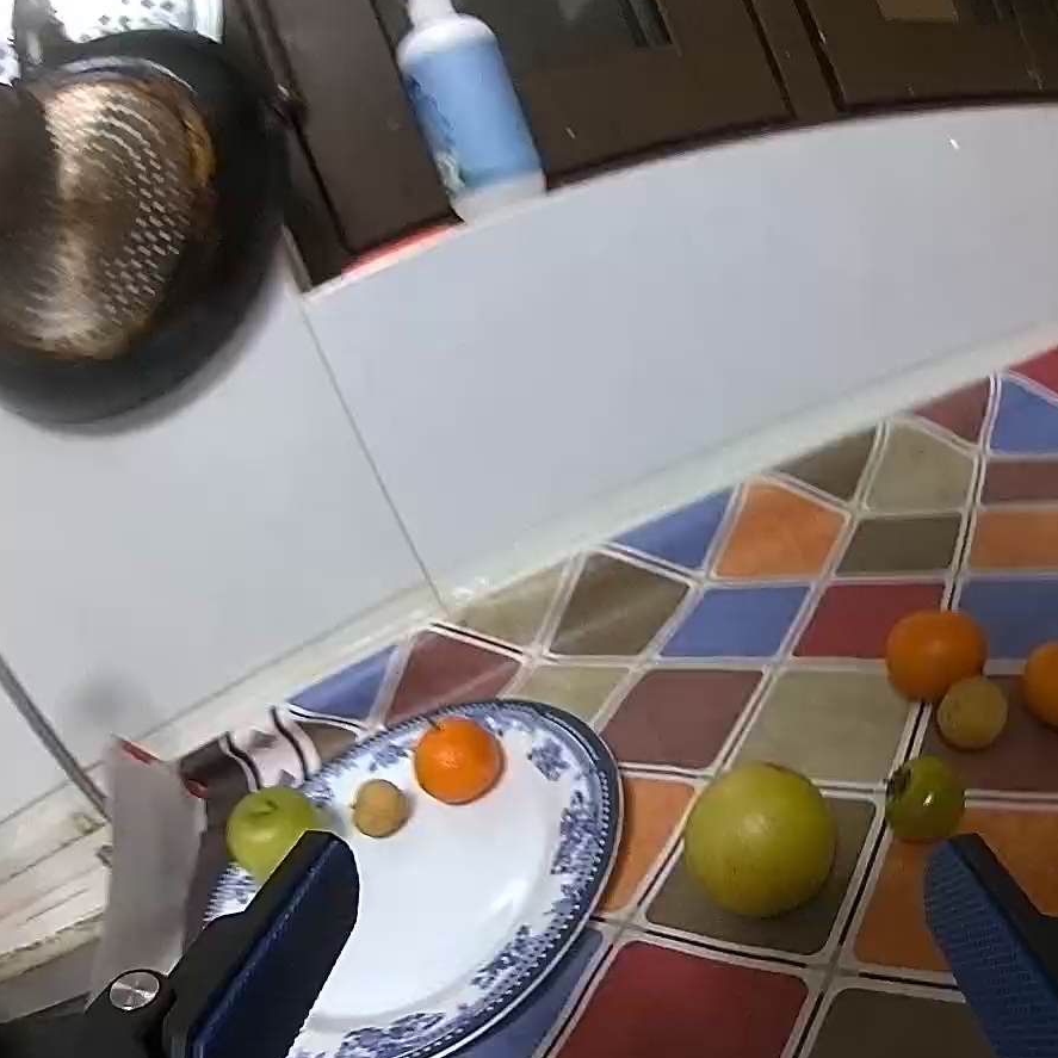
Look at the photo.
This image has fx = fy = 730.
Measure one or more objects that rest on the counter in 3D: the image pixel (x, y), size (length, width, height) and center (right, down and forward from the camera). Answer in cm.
1. large yellow-green fruit: [760, 840], [4.5, 3.0, 4.4], [7.3, 10.3, 20.2] cm
2. small green fruit: [971, 715], [2.6, 1.7, 2.2], [16.1, 6.8, 22.5] cm

